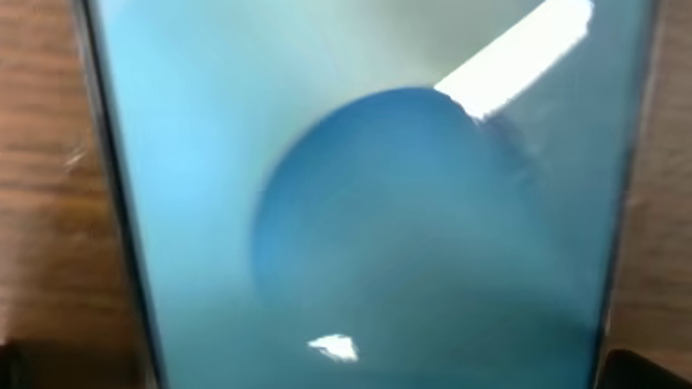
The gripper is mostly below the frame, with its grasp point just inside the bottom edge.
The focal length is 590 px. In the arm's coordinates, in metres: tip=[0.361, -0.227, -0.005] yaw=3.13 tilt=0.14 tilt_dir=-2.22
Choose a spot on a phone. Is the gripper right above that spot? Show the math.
Phone: pixel (365, 17)
Spot straight below the gripper: (313, 366)
Error right in the image ≈ 0.007 m
Error up in the image ≈ 0.056 m
Image right, in the arm's axes = (cos(yaw), sin(yaw)) = (cos(3.13), sin(3.13)) = (-1.000, 0.012)
Image up, in the arm's axes = (-sin(yaw), cos(yaw)) = (-0.012, -1.000)
Move = error right × image right + error up × image up = 0.007 × (-1.000, 0.012) + 0.056 × (-0.012, -1.000) = (-0.008, -0.056) m
Target = tip + move = (0.361, -0.227) + (-0.008, -0.056) = (0.353, -0.283) m
Length of the move = √((-0.008)² + (-0.056)²) = 0.057 m
Lined up (within 0.02 m)? 0.057 ≥ 0.02, so no
